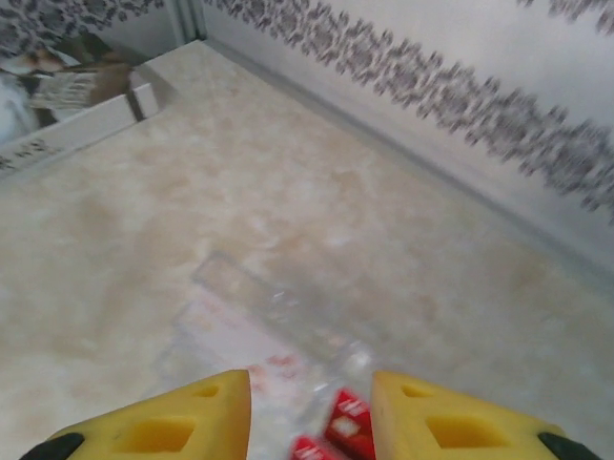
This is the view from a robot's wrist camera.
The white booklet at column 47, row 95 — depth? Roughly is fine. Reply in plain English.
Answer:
475 mm.
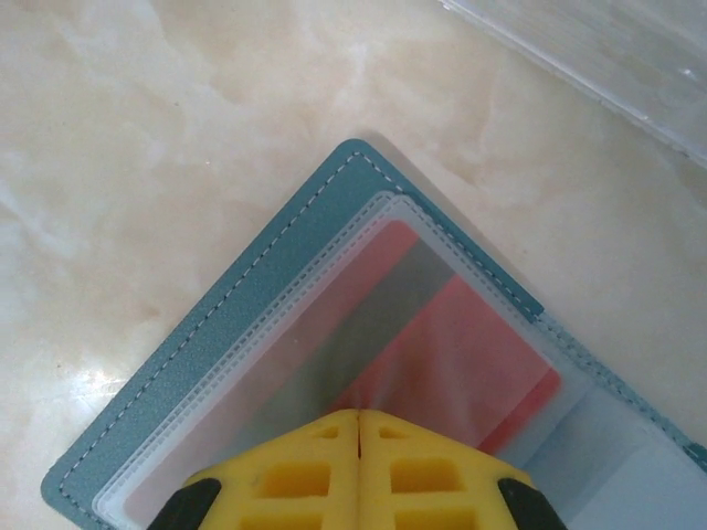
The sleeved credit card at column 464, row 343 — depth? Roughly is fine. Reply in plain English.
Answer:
99 mm.
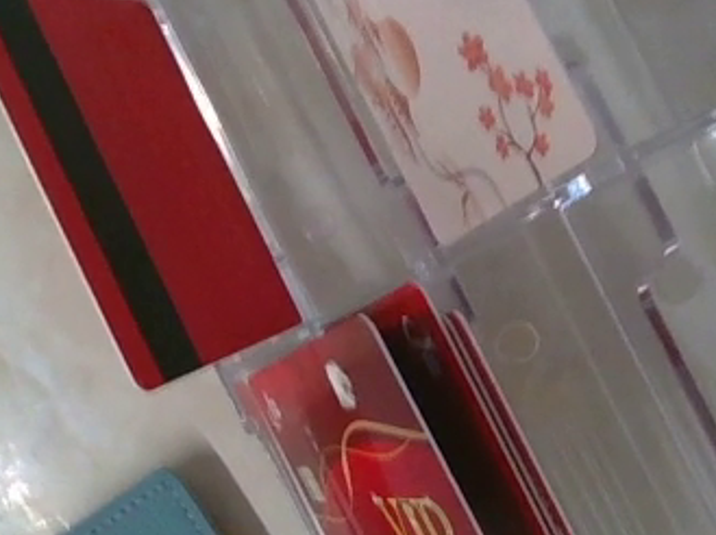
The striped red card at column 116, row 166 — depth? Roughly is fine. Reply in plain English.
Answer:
170 mm.
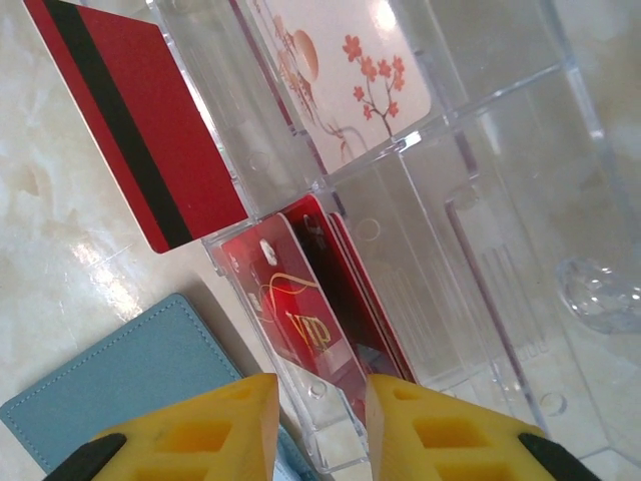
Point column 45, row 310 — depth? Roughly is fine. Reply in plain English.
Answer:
178 mm.
